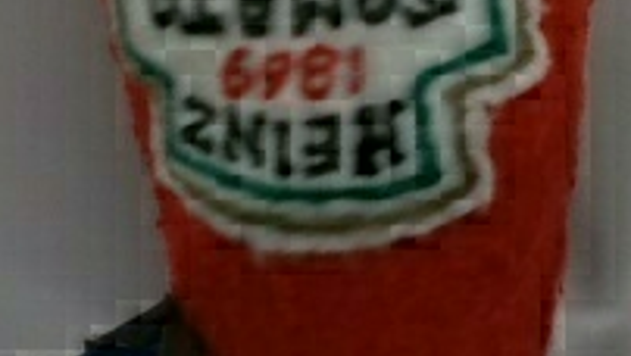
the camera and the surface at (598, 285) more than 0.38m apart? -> no
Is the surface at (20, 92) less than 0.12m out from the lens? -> no
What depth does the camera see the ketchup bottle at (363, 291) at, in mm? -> Depth: 139mm.
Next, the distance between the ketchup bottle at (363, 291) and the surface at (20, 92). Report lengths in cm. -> approx 6.9cm
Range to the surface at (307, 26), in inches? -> Close to 5.0in.
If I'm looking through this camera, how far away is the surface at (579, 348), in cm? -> It's roughly 17.5cm from the lens.
